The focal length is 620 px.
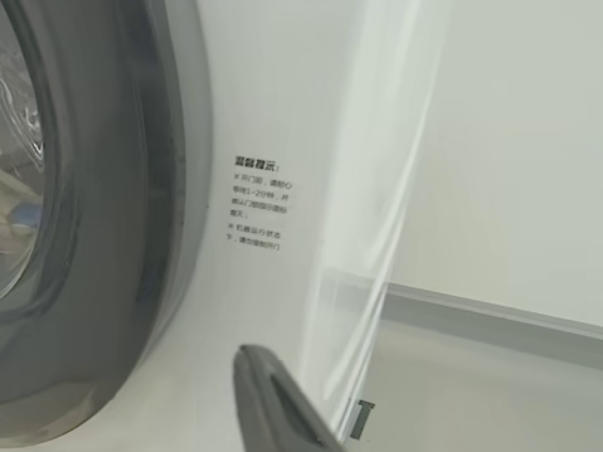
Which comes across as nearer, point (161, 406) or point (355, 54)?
point (355, 54)

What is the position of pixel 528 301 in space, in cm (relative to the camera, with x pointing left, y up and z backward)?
(-30.7, -11.0, -99.7)

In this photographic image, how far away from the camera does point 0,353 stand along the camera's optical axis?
0.369m

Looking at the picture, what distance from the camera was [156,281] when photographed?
1.005 ft

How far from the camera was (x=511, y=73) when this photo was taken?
0.887m

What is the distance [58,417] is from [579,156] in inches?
29.91

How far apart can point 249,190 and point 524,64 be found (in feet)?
2.154

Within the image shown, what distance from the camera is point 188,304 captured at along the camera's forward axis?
0.351 m

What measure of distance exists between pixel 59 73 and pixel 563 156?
0.761 metres

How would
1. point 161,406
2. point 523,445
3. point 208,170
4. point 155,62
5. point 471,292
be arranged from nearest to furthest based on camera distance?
point 155,62 < point 208,170 < point 161,406 < point 523,445 < point 471,292

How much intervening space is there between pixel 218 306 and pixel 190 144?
9.7 cm

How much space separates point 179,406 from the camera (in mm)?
385

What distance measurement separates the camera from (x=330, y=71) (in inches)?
11.24

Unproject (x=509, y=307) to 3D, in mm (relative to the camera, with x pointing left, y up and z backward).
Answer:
(-287, -121, -1007)

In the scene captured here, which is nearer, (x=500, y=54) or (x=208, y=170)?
(x=208, y=170)

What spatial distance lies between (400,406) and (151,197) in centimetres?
68.1

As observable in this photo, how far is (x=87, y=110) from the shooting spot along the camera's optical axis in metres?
0.290

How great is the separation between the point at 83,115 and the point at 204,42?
0.065 m

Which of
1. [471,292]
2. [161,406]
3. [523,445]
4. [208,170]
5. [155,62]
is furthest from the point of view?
[471,292]

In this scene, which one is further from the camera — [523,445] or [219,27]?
[523,445]

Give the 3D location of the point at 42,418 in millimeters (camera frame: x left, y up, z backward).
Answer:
(161, -123, -366)

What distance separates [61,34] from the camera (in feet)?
0.925

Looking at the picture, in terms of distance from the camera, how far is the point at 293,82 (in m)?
0.291
